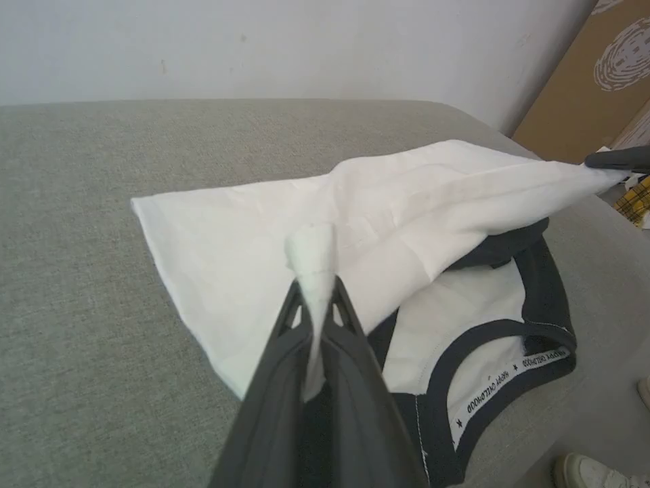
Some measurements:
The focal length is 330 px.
> What's the range from the camera to the spot at pixel (53, 361) in centimeters?
16.6 cm
> Tell me: the spot at pixel (579, 93) or the spot at pixel (114, 267), which is nearer the camera?
The spot at pixel (114, 267)
> What is the range offset of the spot at pixel (432, 77) behind the spot at pixel (416, 227) in centimeters?
54.9 cm
> Which of the spot at pixel (154, 243) and the spot at pixel (578, 253) is the camera farther from?
The spot at pixel (578, 253)
> I need the actual distance from the spot at pixel (114, 267) to the spot at pixel (53, 361), not the on-screen one. Give it in centimeters.
5.9 cm
